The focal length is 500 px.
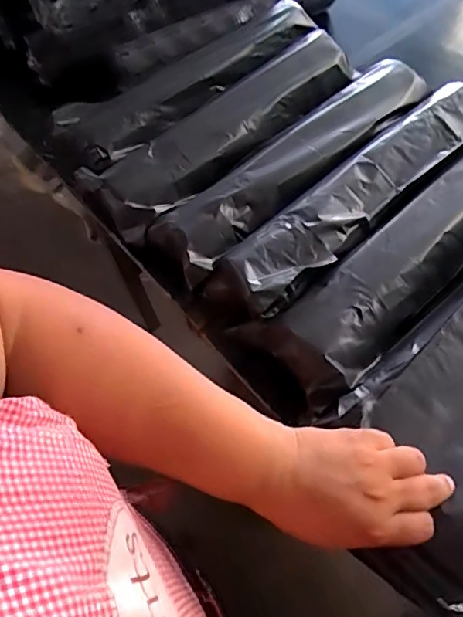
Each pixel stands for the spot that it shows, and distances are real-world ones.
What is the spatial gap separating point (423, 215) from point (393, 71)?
249 mm

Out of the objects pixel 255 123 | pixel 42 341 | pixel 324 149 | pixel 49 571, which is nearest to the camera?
pixel 49 571

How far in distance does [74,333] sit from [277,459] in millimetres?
162

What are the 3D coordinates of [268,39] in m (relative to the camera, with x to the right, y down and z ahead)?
(0.055, -0.398, 0.728)

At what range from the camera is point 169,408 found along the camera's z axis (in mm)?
344

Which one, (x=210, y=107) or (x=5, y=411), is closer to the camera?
(x=5, y=411)

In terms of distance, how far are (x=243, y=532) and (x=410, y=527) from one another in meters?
0.904

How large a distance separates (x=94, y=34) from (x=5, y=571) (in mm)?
737

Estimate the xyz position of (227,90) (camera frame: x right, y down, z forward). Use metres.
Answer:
(-0.005, -0.299, 0.678)

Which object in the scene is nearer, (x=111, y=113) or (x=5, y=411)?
(x=5, y=411)

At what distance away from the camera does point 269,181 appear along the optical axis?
0.577 meters

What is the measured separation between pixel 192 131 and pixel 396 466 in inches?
18.02

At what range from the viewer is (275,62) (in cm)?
68.4

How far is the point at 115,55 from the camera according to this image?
717mm

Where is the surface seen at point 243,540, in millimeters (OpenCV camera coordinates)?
(27, 529, 1162)

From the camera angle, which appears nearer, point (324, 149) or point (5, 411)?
point (5, 411)

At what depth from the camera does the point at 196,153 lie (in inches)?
24.08

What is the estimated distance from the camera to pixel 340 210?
544 millimetres

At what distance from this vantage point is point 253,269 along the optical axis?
1.646 ft

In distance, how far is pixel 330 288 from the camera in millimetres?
500

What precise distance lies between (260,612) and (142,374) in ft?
3.297

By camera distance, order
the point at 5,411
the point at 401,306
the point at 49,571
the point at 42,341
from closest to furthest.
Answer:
the point at 49,571
the point at 5,411
the point at 42,341
the point at 401,306

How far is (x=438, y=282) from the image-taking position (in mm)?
532
